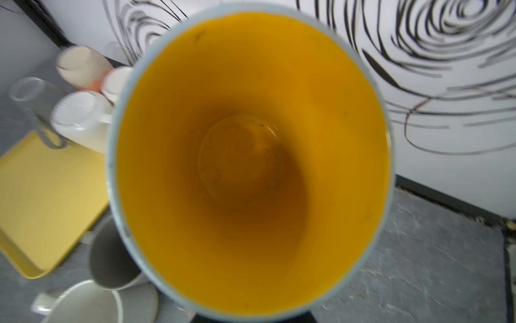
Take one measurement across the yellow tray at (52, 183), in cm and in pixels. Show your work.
True span ≈ 22.9 cm
Opposite edges: (54, 149), (54, 267)
Span in the image = 267 - 149 = 118 px
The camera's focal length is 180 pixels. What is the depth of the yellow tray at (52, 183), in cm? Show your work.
Depth = focal length * true span / span in the image = 180 * 22.9 / 118 = 34.9 cm
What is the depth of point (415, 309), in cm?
26.4
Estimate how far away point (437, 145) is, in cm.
28.1
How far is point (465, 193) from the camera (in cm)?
32.3
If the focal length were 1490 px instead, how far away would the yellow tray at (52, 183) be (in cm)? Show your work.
Depth = focal length * true span / span in the image = 1490 * 22.9 / 118 = 289.2 cm
